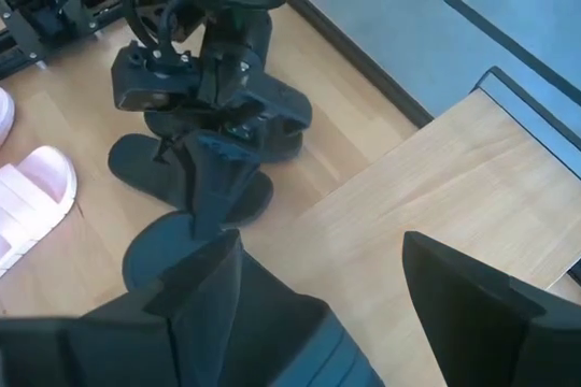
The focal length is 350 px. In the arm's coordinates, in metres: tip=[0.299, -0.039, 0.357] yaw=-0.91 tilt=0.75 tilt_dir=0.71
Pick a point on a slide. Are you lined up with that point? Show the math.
Slide: pixel (272, 321)
Where the gripper would land if lowered straight down: (318, 301)
Offset right in the image ~ -0.034 m
Offset up in the image ~ -0.015 m
Image right, in the arm's axes = (cos(yaw), sin(yaw)) = (cos(-0.91), sin(-0.91)) = (0.614, -0.790)
Image up, in the arm's axes = (-sin(yaw), cos(yaw)) = (0.790, 0.614)
Move = offset right * image right + offset up * image up = -0.034 * (0.614, -0.790) + (-0.015) * (0.790, 0.614) = (-0.033, 0.018) m
New position = tip + move = (0.299, -0.039) + (-0.033, 0.018) = (0.266, -0.021) m
Distance to move = sqrt((-0.033)**2 + 0.018**2) = 0.038 m
Lined up (within 0.02 m)? 0.038 >= 0.02, so no
